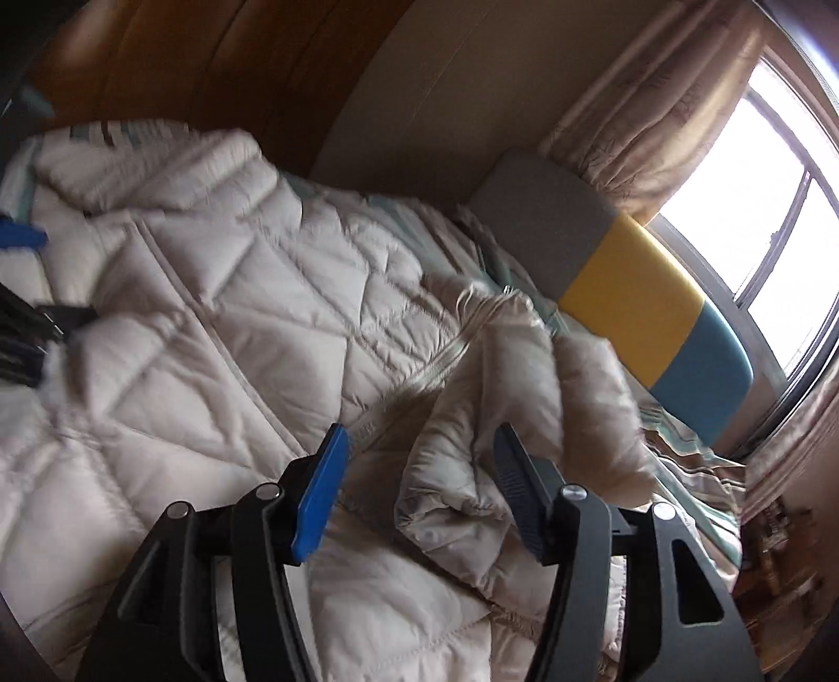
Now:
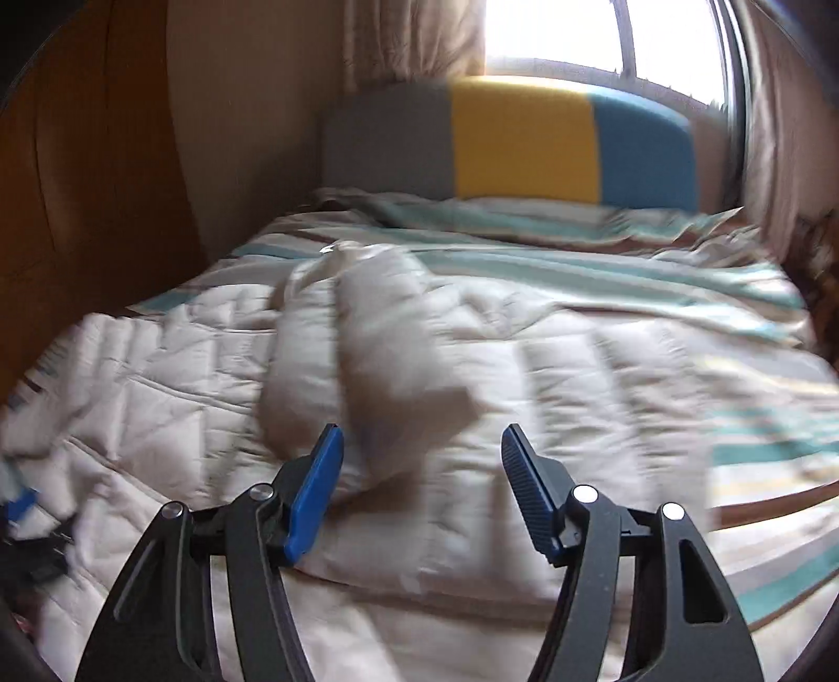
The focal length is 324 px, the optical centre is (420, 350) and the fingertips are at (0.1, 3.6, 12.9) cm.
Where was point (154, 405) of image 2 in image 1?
[289, 288]
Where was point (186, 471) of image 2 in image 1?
[313, 395]
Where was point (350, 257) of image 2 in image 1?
[528, 313]
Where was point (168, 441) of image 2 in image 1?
[303, 347]
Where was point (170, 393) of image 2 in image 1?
[311, 292]
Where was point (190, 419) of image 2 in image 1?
[336, 342]
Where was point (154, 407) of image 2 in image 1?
[289, 291]
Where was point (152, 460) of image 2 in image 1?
[275, 355]
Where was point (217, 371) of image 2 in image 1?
[367, 310]
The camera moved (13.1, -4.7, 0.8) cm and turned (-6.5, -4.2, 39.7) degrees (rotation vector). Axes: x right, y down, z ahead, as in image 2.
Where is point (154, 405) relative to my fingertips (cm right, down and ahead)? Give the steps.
Match in image 1: (289, 288)
Lens distortion: too large to triangulate
Depth ≈ 19.8 cm
Right of the camera ≈ -22.0 cm
Down from the camera ≈ 4.5 cm
From the fingertips = (right, down, depth) − fingertips = (-22.0, 4.5, 19.8) − (0.1, 3.6, 12.9) = (-22.1, 0.9, 6.9) cm
If I closed now, would that point be between the fingertips? no
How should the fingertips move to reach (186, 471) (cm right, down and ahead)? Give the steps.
Match in image 1: (313, 395)
Lens distortion: too large to triangulate
Depth ≈ 15.7 cm
Right of the camera ≈ -15.0 cm
Down from the camera ≈ 7.8 cm
From the fingertips = (right, down, depth) − fingertips = (-15.0, 7.8, 15.7) − (0.1, 3.6, 12.9) = (-15.1, 4.2, 2.8) cm
If I closed now, would that point be between the fingertips? no
